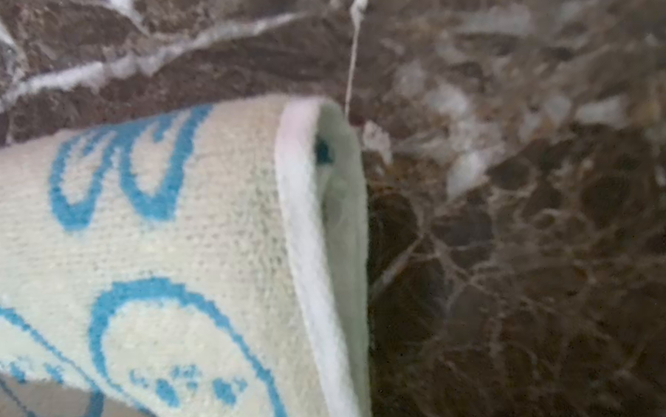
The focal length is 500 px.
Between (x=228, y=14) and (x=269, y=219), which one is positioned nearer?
(x=269, y=219)

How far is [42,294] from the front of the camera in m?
0.114

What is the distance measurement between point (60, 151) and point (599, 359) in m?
0.117

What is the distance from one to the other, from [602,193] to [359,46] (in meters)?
0.052

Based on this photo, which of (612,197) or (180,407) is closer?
(612,197)

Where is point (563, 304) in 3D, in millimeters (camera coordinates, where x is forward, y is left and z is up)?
(90, -43, -17)

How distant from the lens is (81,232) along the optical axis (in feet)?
0.330

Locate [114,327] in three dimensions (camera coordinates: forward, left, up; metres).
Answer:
(0.107, 0.047, -0.024)

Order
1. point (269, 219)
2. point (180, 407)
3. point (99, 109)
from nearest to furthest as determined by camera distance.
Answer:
1. point (269, 219)
2. point (180, 407)
3. point (99, 109)

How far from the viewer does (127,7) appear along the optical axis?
124mm

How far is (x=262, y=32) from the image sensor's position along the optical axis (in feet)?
0.360

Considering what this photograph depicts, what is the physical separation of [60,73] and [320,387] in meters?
0.106

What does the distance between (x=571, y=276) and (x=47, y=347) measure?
0.120m

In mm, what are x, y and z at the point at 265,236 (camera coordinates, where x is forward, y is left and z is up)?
(82, 11, -5)

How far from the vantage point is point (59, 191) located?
105mm

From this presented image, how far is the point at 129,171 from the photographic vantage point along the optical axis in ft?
0.312

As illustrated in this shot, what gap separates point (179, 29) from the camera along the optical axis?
0.119 m

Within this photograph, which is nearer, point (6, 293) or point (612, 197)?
point (612, 197)

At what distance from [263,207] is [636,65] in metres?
0.064

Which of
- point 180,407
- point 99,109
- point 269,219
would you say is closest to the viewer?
point 269,219

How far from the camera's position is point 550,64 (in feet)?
0.285

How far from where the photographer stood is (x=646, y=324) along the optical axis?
0.084 m
